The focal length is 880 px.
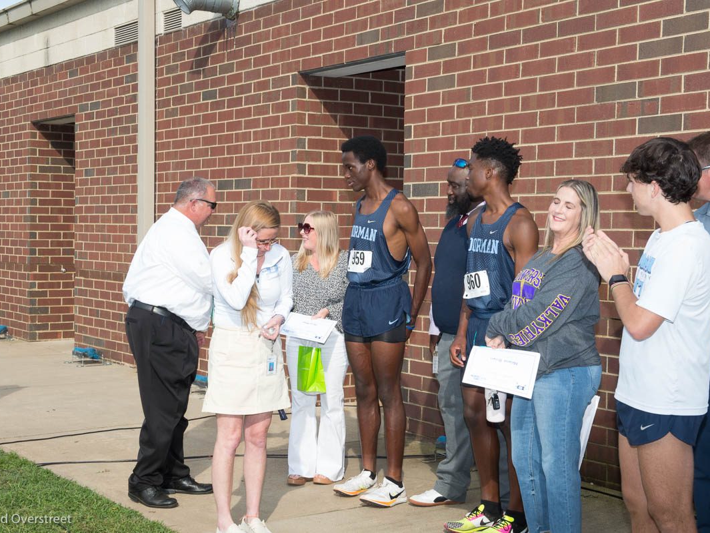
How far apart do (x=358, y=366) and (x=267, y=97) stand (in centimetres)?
400

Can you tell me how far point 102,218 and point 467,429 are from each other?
7.39 meters

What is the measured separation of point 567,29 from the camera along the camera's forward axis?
19.5ft

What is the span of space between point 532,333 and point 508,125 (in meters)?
2.67

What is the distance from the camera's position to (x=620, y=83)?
221 inches

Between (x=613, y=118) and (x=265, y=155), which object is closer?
(x=613, y=118)

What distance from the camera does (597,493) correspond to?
5667mm

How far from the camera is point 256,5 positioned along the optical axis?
29.5 feet

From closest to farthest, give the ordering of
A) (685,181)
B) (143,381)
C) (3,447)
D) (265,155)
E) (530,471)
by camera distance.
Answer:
(685,181) → (530,471) → (143,381) → (3,447) → (265,155)

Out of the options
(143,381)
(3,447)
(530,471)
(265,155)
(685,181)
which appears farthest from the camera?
(265,155)

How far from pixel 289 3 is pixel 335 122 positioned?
124 cm

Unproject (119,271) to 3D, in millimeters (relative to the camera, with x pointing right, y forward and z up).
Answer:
(-2974, 11088, -67)

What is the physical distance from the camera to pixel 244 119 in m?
9.10

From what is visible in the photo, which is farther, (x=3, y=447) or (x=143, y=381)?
(x=3, y=447)

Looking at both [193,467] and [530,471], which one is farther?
[193,467]

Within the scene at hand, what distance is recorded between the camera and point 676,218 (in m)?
3.47

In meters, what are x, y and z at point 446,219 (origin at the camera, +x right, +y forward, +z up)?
(0.65, 6.22, 0.33)

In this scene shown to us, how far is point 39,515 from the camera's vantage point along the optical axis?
4979mm

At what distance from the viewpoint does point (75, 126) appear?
1210cm

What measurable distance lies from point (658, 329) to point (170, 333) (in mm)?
3048

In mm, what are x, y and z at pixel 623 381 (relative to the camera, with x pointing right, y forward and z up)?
(1103, 3596, -474)

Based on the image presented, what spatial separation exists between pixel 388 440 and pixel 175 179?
5.51m

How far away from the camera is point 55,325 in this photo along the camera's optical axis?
44.1ft
